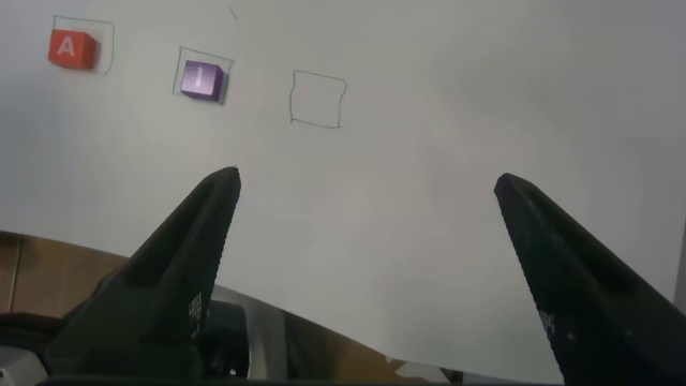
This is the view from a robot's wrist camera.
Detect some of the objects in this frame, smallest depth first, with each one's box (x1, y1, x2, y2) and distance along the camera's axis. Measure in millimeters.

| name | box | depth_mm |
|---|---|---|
| red letter block | [48, 29, 96, 70] | 310 |
| purple cube | [181, 60, 223, 102] | 311 |

